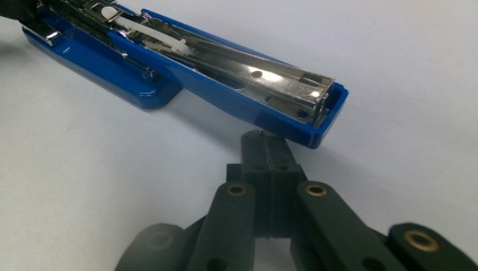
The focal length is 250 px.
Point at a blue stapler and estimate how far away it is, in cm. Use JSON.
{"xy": [148, 57], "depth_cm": 11.3}
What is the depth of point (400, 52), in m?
0.146
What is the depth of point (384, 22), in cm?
16.1
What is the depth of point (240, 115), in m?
0.100
